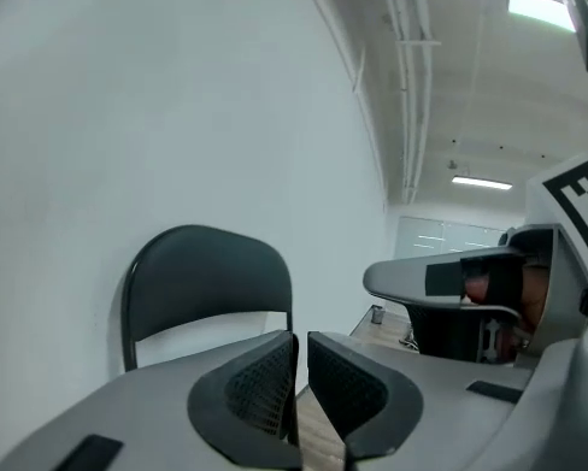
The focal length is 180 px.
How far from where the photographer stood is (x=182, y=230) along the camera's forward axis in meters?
0.301

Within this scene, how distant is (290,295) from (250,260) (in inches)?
8.53

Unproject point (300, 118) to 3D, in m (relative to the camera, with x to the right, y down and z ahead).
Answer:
(0.022, -0.413, 0.586)

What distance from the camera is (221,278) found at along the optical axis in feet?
1.201

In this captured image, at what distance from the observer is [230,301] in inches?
15.33

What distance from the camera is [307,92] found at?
1.967 feet

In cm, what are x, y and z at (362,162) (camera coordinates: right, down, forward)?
(54.2, -59.5, 136.3)

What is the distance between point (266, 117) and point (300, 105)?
0.207 metres

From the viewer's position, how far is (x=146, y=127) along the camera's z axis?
9.01 inches

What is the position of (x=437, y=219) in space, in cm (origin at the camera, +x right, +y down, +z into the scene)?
(303.4, -36.8, 325.6)

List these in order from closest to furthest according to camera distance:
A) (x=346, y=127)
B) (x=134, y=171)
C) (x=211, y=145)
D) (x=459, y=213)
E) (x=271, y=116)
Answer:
(x=134, y=171) < (x=211, y=145) < (x=271, y=116) < (x=346, y=127) < (x=459, y=213)

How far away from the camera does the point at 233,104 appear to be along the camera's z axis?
0.360 m

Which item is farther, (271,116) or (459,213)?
(459,213)

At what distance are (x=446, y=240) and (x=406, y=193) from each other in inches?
51.48

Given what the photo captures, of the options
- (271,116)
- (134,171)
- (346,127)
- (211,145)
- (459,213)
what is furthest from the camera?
(459,213)

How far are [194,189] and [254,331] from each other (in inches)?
18.11

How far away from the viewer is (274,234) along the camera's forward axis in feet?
1.812

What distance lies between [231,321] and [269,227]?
288mm

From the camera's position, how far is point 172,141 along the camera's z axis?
0.274 meters

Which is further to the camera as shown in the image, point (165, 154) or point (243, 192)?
point (243, 192)

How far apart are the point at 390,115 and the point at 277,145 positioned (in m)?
2.941

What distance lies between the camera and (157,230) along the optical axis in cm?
27.6

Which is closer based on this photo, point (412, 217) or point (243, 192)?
point (243, 192)
